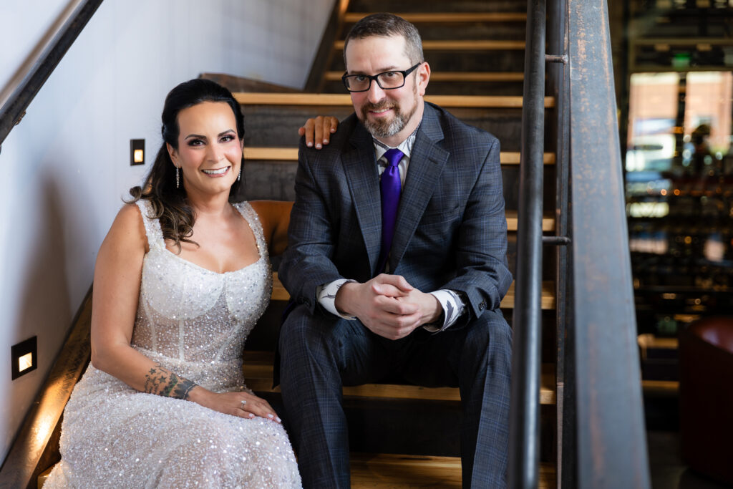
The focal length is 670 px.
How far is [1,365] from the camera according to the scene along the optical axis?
5.31 feet

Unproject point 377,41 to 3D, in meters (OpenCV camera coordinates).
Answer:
(0.03, -0.49, 1.61)

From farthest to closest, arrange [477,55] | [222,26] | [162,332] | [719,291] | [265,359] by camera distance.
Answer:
[719,291]
[477,55]
[222,26]
[265,359]
[162,332]

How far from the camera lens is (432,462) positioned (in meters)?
1.85

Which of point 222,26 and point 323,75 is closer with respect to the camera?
point 222,26

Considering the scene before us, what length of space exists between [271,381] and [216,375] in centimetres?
19

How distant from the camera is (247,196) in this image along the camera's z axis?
2.38 metres

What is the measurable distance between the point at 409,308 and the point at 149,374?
2.14ft

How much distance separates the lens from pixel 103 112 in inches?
80.7

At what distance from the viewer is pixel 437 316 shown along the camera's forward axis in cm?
153

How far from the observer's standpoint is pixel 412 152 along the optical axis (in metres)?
1.74

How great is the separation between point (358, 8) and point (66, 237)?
319cm

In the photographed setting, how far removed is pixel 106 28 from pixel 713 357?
8.65ft

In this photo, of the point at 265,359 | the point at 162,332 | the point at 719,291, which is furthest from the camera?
the point at 719,291

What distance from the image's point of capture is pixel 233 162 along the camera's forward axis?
1773 mm

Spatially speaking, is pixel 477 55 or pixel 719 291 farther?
pixel 719 291

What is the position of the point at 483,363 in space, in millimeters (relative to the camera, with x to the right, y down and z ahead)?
(260, 264, 1490)

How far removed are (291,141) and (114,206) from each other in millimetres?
764

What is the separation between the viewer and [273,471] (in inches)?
55.1

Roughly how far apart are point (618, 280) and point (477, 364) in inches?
24.8

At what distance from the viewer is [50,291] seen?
1820mm

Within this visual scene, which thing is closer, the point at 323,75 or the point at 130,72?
the point at 130,72

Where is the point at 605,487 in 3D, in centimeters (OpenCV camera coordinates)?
(27, 27, 76)
